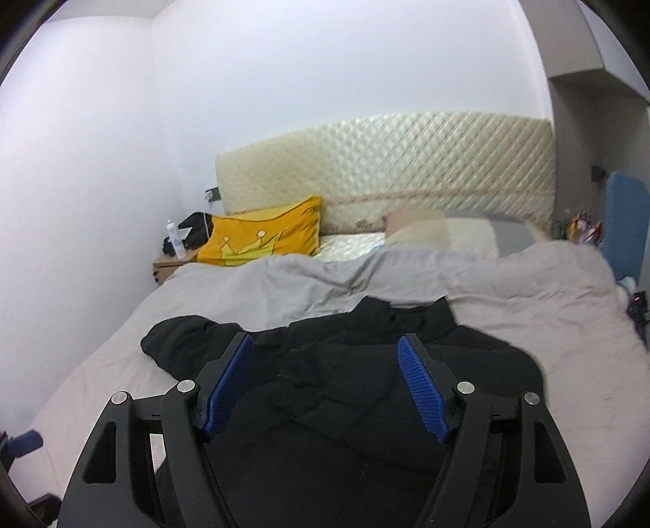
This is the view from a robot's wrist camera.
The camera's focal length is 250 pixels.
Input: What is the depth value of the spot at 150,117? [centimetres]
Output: 112.9 cm
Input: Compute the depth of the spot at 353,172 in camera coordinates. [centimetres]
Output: 104.7 cm
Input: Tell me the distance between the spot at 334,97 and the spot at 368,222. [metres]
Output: 0.626 m
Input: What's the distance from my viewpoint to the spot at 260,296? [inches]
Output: 27.5 in
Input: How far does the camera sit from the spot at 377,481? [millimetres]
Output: 230 mm
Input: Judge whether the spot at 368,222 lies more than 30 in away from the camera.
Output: yes
